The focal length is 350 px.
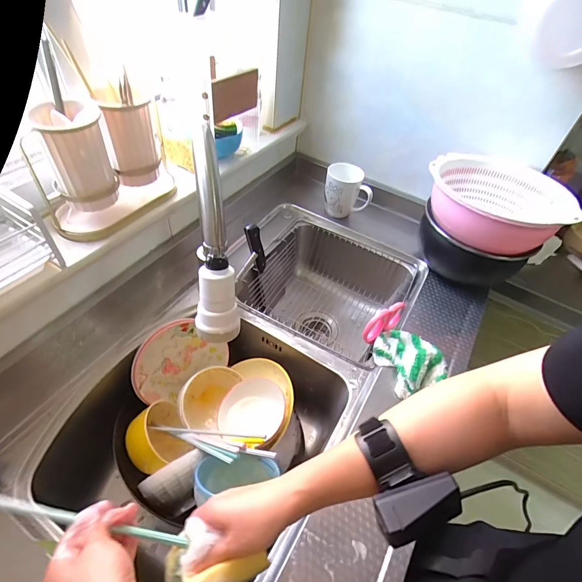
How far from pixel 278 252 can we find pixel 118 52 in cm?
61.9

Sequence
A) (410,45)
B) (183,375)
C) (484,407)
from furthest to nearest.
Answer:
(183,375) → (410,45) → (484,407)

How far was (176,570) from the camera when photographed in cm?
30.9

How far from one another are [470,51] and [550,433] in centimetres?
66.2

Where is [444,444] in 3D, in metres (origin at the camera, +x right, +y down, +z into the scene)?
(0.134, 0.134, 0.303)

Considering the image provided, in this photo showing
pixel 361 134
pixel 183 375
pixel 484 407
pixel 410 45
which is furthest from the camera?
pixel 361 134

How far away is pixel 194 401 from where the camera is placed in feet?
2.084

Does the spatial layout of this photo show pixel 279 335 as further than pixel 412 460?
Yes

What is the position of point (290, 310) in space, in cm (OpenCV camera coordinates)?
(-0.1, 5.0, 90.6)

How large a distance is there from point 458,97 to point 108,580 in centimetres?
99.5

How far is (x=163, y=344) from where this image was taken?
24.70 inches

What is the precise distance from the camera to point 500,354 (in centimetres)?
88.5

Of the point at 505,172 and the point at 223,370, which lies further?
the point at 505,172

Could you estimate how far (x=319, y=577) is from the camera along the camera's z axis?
1.322ft

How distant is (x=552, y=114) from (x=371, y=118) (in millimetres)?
458

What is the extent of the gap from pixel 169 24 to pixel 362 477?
35.22 inches

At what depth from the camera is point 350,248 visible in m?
0.830

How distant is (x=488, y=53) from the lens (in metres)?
0.643

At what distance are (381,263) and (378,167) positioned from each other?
47.2cm

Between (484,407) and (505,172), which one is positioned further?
(505,172)

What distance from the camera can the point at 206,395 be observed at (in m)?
0.657

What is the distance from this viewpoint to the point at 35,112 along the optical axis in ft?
1.522

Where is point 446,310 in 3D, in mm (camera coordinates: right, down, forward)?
(310, 39, 691)
